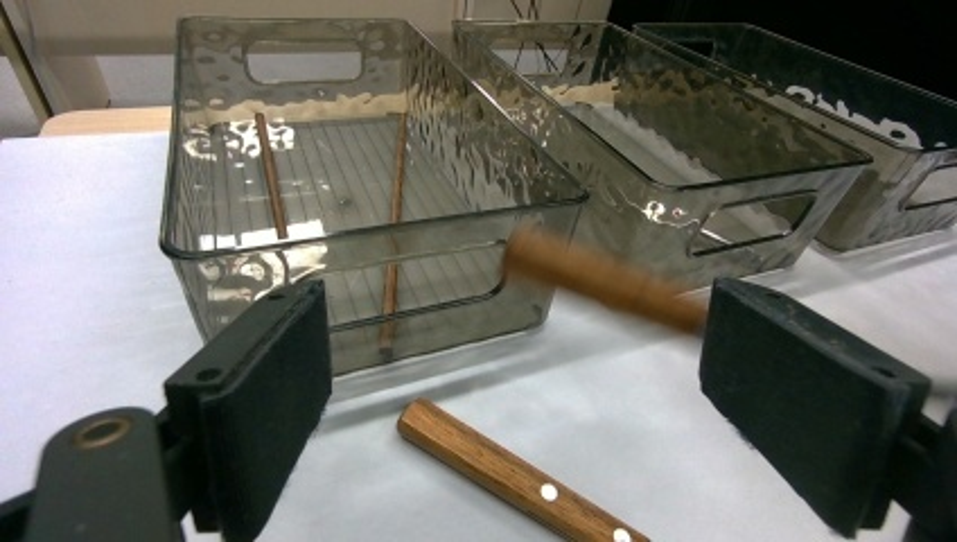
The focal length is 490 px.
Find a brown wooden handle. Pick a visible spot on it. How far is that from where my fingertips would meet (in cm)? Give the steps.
Where the fingertips would meet: pixel (519, 303), depth ≈ 11.4 cm
Brown wooden handle: pixel (459, 446), depth ≈ 18.1 cm
Forward = object depth - fingertip depth = 18.1 - 11.4 = 6.7 cm
Right of the fingertips ≈ -1.7 cm
Down from the fingertips ≈ 5.7 cm
Total distance = √(forward² + right² + down²) = √(6.7² + (-1.7)² + 5.7²) = 9.0 cm
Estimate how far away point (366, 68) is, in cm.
38.4
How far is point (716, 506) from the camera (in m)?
0.185
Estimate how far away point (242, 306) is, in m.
0.166
